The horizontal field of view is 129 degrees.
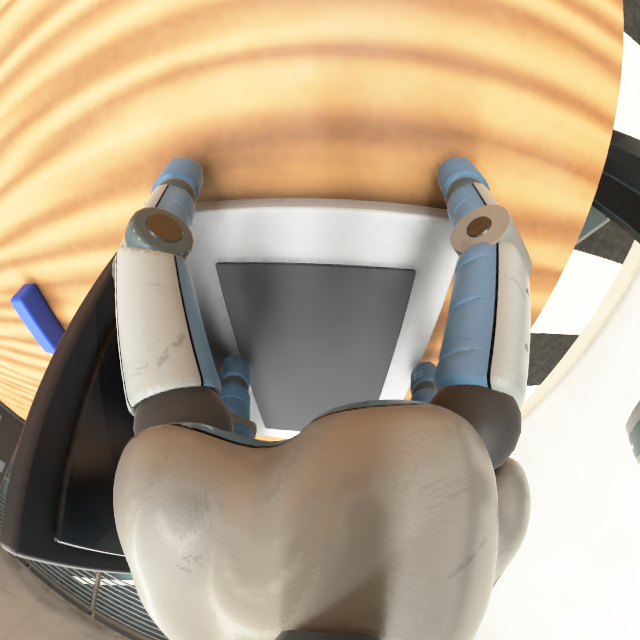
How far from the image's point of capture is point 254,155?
11.9 centimetres

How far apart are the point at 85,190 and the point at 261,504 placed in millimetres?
203

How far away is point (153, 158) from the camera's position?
0.118 meters

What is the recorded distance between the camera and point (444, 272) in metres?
0.141

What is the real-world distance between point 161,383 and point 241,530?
3.1 cm

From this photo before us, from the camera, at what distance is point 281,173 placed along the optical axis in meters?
0.126

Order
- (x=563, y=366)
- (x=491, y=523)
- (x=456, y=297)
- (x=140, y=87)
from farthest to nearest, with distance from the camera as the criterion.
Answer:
(x=563, y=366) > (x=140, y=87) > (x=456, y=297) > (x=491, y=523)

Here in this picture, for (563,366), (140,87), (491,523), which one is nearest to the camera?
(491,523)

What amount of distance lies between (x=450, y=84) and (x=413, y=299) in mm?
116

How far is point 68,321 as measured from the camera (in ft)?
0.712

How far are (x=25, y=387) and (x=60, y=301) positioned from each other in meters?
0.544

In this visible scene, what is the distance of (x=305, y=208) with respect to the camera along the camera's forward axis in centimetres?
12.4

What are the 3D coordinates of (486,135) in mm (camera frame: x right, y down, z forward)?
(80, -89, 101)

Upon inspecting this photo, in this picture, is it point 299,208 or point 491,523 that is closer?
point 491,523

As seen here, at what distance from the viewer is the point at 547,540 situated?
1.124 meters

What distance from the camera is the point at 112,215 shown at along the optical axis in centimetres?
14.0

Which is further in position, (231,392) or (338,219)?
(231,392)

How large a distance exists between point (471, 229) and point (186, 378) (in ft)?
0.273

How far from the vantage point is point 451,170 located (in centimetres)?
10.0

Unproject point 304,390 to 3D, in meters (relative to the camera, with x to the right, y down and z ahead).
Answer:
(-0.012, 0.056, 0.222)

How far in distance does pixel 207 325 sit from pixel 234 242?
0.070 m

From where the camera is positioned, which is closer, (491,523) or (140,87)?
(491,523)

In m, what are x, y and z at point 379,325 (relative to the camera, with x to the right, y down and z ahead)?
(0.036, 0.003, 0.167)
